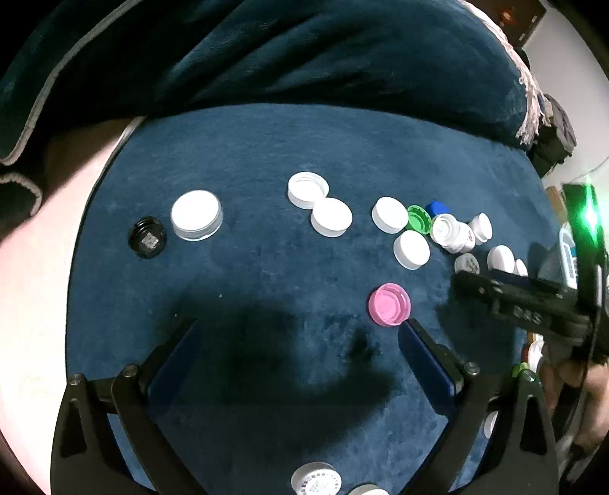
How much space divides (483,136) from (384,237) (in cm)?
47.4

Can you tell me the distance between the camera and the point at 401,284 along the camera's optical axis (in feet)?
0.56

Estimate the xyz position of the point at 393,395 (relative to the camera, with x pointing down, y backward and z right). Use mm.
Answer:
(97, -132, 63)

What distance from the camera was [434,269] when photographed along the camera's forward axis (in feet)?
0.60

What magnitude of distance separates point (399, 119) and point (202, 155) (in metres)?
0.28

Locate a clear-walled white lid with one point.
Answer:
[196, 214]

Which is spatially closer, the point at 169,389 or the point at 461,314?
the point at 169,389

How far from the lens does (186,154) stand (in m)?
0.18

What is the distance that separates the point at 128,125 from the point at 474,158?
52.3cm

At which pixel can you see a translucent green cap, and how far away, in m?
[420,218], 0.198 m

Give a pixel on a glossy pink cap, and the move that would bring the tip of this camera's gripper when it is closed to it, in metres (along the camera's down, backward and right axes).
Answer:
[389, 304], offset (0.000, -0.024, 0.061)

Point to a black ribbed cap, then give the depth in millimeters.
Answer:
(147,237), 141 millimeters

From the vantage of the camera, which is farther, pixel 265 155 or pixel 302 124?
pixel 302 124

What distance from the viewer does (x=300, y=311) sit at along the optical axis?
146 millimetres

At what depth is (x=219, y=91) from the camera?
207mm

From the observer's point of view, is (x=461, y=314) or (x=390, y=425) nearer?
(x=390, y=425)

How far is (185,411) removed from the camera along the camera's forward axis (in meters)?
0.10

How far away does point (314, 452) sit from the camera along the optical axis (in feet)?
0.35

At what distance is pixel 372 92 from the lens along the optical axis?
246mm

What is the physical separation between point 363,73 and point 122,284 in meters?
0.32

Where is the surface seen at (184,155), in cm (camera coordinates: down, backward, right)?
(-9.2, -18.5, -11.0)
